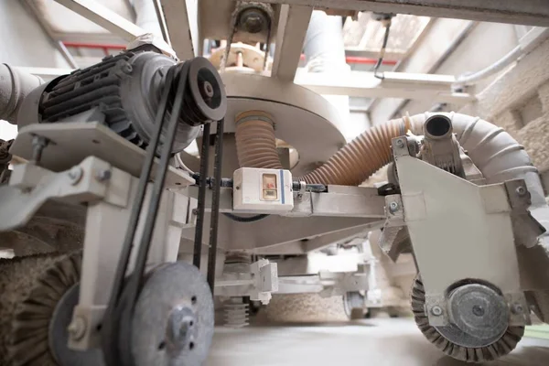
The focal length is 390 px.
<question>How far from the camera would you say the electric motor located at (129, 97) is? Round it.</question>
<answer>80 cm</answer>
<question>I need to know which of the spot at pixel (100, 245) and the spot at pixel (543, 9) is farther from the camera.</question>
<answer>the spot at pixel (543, 9)</answer>
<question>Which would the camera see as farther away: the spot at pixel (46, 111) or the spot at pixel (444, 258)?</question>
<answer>the spot at pixel (444, 258)</answer>
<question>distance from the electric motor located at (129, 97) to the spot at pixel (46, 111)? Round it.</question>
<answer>22 cm</answer>
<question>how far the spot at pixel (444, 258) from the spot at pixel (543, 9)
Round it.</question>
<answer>80 cm</answer>
